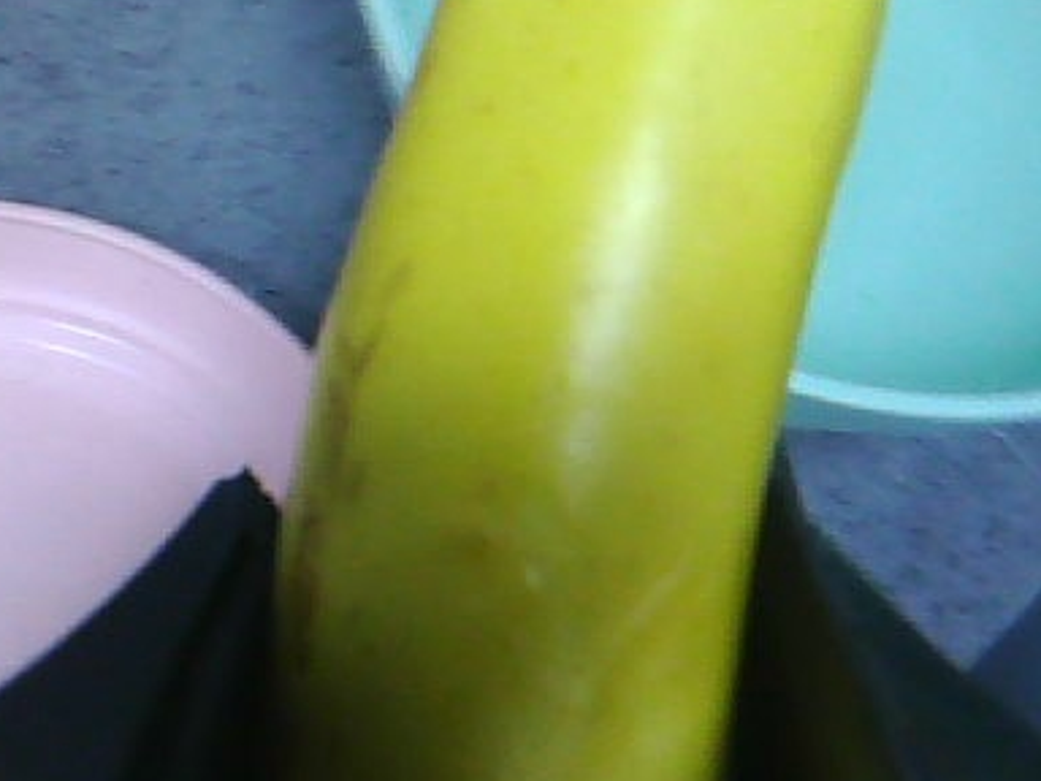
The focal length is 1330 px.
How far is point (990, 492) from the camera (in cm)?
29.4
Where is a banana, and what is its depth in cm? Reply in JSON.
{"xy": [611, 356], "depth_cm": 9.5}
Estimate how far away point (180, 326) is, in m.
0.27
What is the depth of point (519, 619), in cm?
9.3
